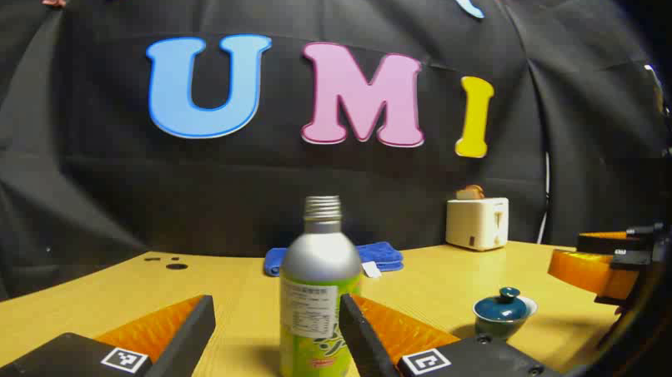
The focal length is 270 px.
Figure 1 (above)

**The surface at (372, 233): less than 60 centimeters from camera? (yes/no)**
No.

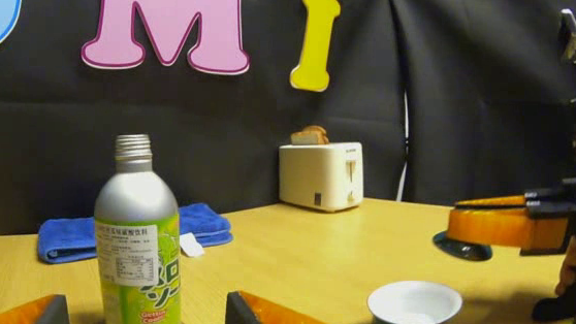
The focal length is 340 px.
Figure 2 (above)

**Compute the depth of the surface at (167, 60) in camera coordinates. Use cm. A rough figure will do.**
57

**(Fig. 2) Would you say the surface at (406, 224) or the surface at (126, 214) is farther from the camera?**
surface at (406, 224)

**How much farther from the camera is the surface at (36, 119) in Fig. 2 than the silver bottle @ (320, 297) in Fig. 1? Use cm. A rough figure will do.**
24

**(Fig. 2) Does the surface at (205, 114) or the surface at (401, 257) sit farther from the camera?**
surface at (205, 114)

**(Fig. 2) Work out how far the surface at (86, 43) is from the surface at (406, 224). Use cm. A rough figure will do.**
74

